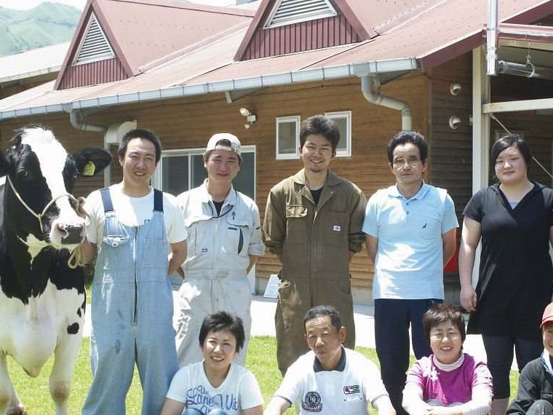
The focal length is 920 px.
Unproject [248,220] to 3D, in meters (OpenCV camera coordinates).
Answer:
(-0.16, 0.07, 5.25)

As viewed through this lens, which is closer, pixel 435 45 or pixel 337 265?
pixel 337 265

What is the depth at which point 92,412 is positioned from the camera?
474 cm

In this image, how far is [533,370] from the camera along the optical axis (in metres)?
4.51

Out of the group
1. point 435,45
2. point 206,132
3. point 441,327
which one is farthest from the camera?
point 206,132

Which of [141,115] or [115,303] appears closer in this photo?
[115,303]

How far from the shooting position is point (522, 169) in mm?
4976

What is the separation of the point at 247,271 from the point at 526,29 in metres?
5.50

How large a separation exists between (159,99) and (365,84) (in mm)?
4446

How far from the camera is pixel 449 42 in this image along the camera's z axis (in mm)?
10084

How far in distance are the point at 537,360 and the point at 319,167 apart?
1.57 meters

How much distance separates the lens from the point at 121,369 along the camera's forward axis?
472 centimetres

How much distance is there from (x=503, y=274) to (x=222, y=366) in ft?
5.28

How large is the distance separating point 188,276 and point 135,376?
290 cm

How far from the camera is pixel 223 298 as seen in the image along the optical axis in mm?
5084

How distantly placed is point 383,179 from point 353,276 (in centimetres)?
146

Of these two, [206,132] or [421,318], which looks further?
[206,132]

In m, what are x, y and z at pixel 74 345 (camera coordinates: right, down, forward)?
(-1.18, 0.80, 5.33)

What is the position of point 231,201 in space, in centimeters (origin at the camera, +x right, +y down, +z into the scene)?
(-25, -3, 523)

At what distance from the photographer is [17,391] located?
7.18m

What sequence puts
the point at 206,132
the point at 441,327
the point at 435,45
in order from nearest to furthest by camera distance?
the point at 441,327
the point at 435,45
the point at 206,132

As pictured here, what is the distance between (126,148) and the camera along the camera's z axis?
4781mm

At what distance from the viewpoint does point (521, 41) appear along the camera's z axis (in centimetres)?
979
